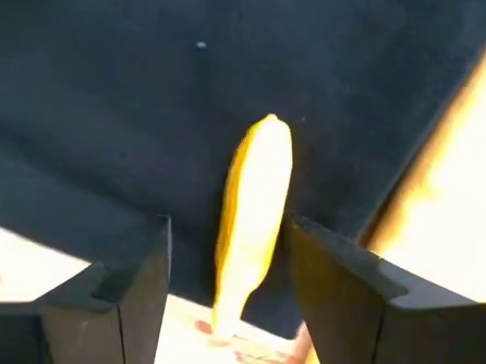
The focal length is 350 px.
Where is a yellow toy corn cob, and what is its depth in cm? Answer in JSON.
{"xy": [262, 166], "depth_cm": 9.8}
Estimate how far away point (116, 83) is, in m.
0.100
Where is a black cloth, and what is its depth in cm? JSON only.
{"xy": [58, 92], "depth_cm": 10.1}
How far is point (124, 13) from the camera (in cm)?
9.3
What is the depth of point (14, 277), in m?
0.139
